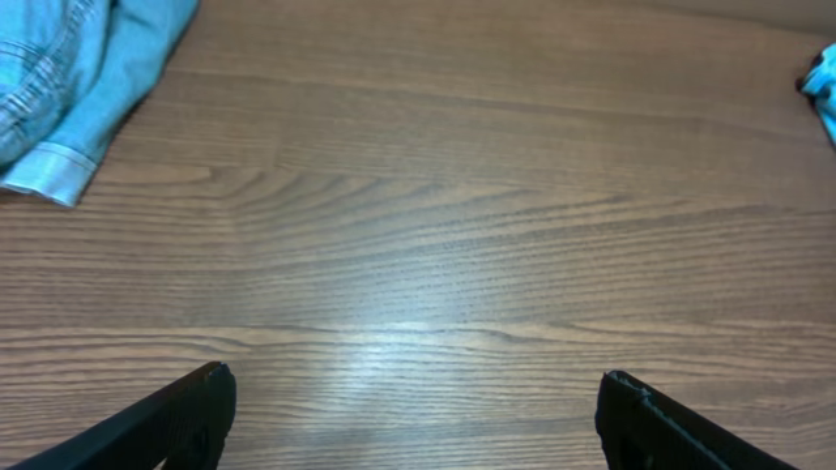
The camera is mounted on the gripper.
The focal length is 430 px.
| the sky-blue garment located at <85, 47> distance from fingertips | 0.36 m. |
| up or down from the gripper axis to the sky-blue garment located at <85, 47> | Up. |
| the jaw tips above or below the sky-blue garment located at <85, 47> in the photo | Below. |
